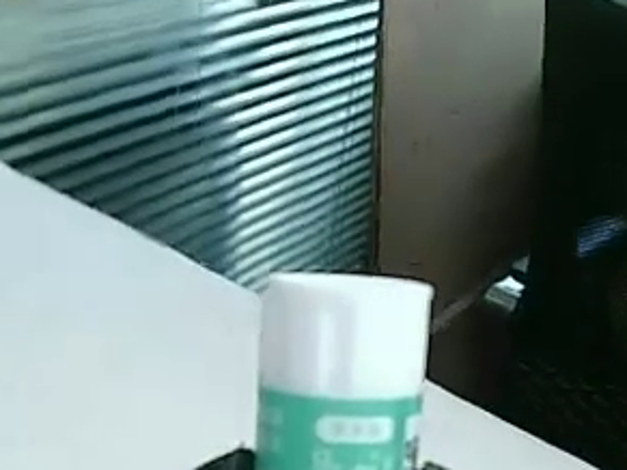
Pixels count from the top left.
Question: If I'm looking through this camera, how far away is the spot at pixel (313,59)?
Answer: 129.3 centimetres from the camera.

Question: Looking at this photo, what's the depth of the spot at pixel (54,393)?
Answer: 52.7 centimetres from the camera.

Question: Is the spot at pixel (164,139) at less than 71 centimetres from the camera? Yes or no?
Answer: No.

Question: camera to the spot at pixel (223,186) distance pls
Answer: Around 124.6 centimetres.

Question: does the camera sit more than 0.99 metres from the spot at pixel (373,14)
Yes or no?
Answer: Yes.

